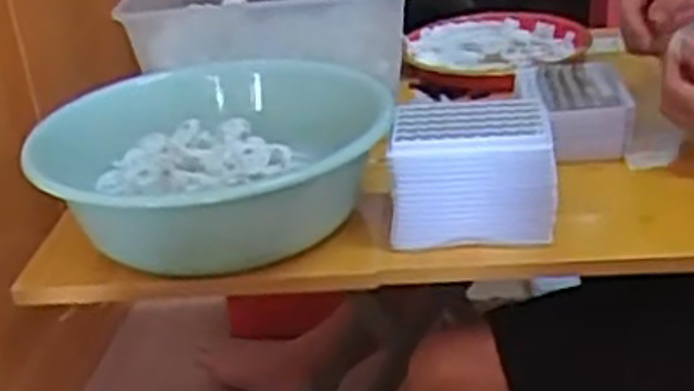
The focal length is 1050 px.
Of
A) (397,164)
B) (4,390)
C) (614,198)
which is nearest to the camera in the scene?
(397,164)

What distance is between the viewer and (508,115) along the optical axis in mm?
852

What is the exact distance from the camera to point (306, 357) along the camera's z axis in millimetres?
1336

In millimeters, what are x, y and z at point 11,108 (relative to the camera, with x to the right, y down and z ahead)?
(-432, -111, 1376)

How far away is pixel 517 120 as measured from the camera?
0.835 meters

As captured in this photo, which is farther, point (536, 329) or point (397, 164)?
point (536, 329)

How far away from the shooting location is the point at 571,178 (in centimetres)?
93.1

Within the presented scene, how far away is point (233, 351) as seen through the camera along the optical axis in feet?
4.979

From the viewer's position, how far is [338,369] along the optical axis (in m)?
1.341

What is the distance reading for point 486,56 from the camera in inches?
48.84

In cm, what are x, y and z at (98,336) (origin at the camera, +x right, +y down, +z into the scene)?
(-32.4, 18.4, 137.8)

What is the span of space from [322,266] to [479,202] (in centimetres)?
13.2

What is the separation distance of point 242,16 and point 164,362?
623 mm

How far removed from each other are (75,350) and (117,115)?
54.9 cm

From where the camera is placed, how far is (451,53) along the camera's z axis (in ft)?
4.043

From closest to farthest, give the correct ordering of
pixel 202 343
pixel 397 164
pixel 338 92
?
pixel 397 164 → pixel 338 92 → pixel 202 343

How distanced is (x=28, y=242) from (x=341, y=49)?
0.510 m

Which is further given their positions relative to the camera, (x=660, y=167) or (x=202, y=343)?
(x=202, y=343)

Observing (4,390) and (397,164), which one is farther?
(4,390)

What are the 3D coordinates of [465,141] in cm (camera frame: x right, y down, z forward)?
(9.1, -4.1, 80.4)

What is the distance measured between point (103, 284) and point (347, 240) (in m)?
0.196

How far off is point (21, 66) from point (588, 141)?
819 millimetres

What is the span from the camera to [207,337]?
58.99 inches
